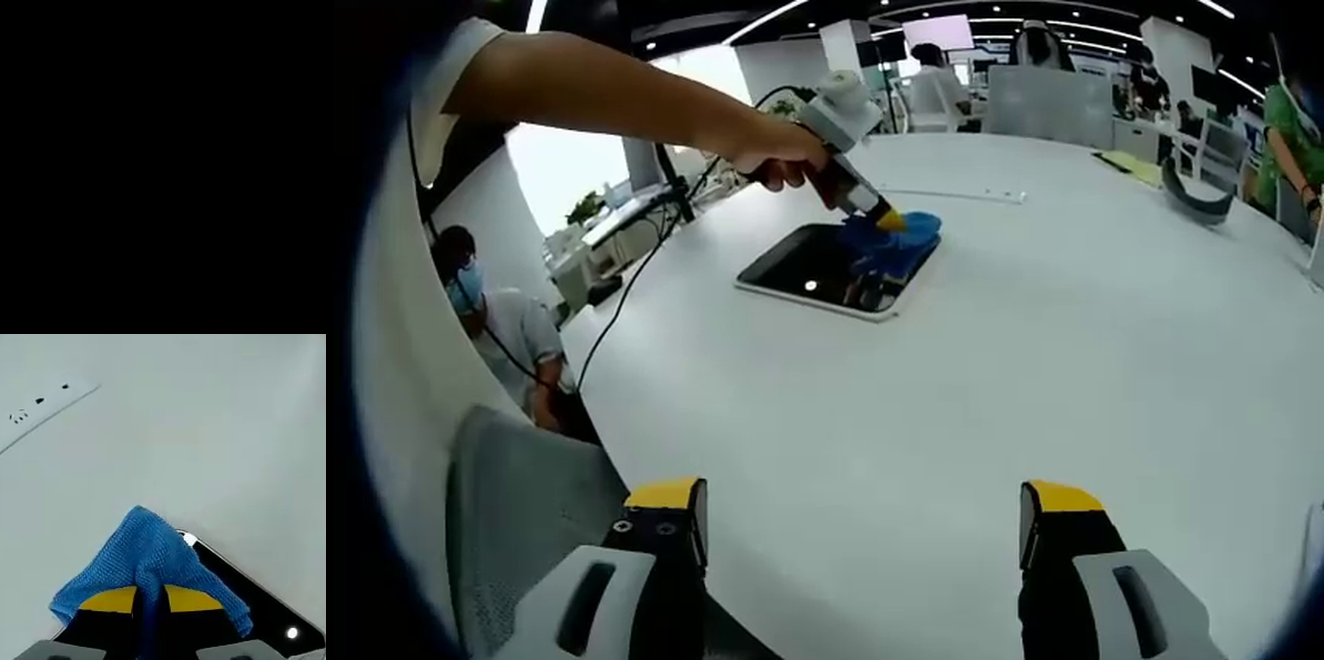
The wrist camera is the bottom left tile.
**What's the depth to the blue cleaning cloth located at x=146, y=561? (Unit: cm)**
The depth is 11.5 centimetres.

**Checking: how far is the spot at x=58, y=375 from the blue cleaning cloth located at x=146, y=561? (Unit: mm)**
251 millimetres

